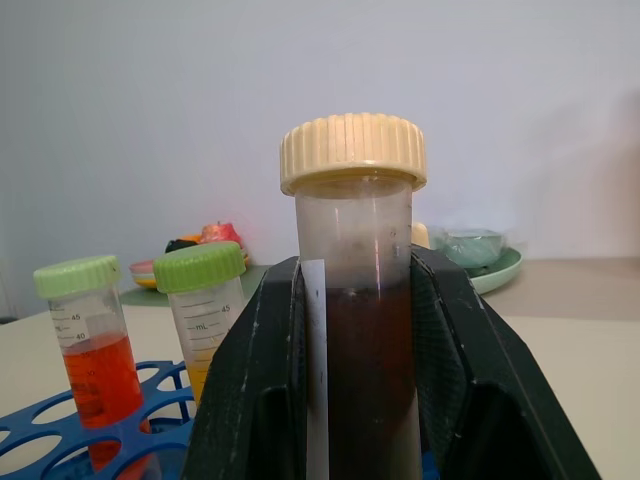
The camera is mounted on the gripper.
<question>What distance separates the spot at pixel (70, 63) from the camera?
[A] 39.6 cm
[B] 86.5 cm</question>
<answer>B</answer>
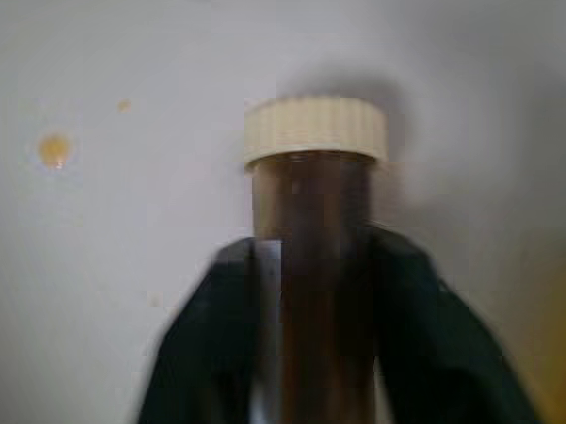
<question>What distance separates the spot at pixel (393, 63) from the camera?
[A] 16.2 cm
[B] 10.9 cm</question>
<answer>B</answer>
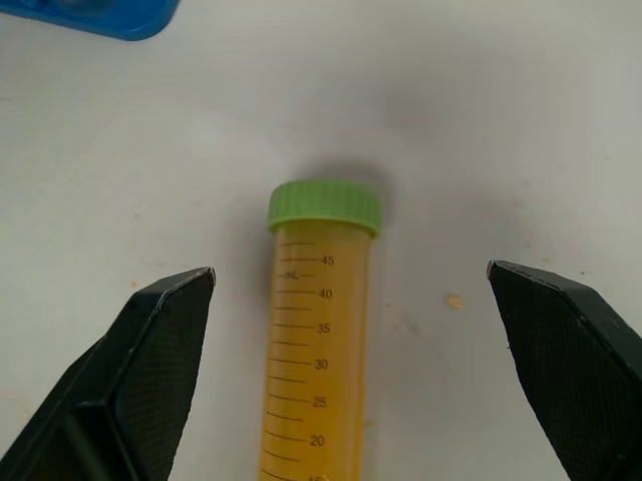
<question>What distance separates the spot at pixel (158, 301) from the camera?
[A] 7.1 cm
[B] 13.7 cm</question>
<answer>A</answer>
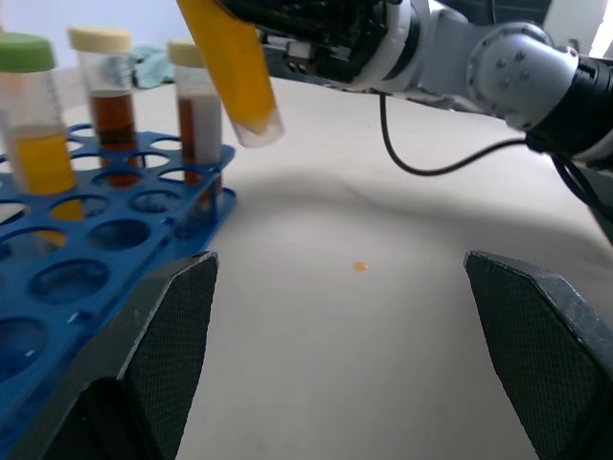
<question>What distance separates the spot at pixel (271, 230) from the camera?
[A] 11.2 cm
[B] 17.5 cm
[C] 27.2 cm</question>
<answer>C</answer>
